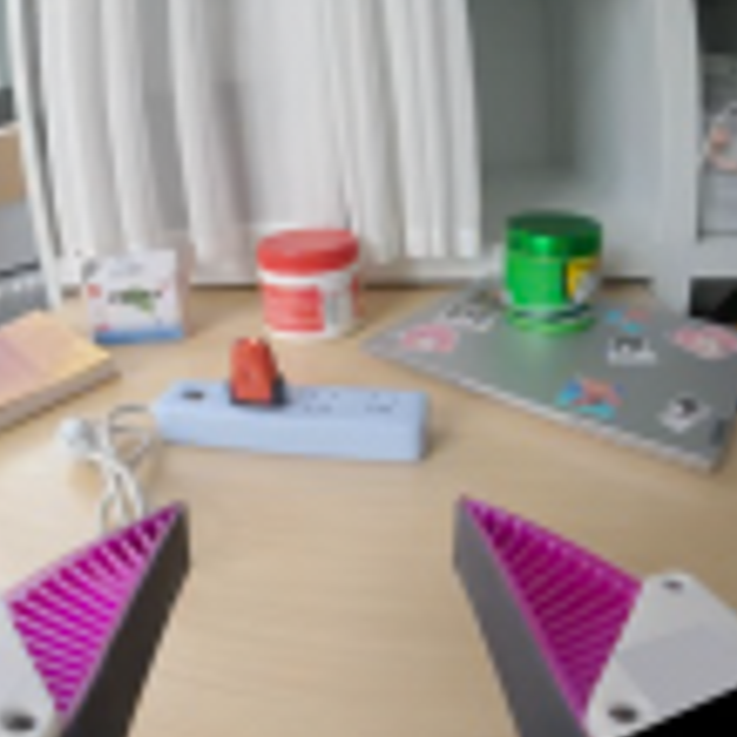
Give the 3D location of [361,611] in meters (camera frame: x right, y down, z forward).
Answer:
(-0.001, 0.121, 0.275)

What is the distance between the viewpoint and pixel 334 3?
0.478 meters

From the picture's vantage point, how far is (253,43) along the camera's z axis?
1.816 feet

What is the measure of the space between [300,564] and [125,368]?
1.003 ft

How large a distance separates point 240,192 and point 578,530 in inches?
19.30

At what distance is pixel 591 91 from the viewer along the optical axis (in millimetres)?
858

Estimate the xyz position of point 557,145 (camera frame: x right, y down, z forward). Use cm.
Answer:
(41.3, -45.7, 114.8)

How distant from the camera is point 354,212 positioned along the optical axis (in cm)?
56.3

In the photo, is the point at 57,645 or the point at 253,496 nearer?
the point at 57,645

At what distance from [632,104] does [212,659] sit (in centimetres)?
76.7

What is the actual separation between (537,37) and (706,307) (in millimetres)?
650

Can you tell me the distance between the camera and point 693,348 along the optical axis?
0.445 meters

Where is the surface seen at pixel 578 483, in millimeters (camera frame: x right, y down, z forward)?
(130, 74, 347)

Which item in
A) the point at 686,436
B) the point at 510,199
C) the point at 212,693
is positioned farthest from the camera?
the point at 510,199

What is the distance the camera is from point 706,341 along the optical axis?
1.482ft

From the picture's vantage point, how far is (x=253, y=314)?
0.624m

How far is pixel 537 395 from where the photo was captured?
414 millimetres

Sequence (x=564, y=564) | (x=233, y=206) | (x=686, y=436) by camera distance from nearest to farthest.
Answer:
(x=564, y=564), (x=686, y=436), (x=233, y=206)

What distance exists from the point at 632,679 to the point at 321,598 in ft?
0.751

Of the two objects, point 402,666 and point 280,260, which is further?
point 280,260

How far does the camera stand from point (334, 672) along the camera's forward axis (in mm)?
242

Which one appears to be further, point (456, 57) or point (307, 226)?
point (307, 226)

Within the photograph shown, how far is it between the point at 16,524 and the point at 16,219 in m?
0.725
